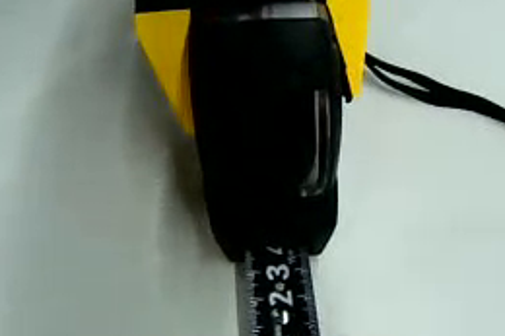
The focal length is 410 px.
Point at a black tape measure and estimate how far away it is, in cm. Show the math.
Position in the image: (276, 278)
Edge pixels: (247, 310), (313, 302)
Size in the image = sqrt((313 - 247)**2 + (310 - 302)**2) = 66 px
Actual size ~ 2.2 cm
Distance = focal length * actual size / size in the image = 410 * 2.2 / 66 = 13.7 cm
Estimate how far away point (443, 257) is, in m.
0.154
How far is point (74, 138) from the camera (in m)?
0.187
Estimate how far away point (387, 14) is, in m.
0.252
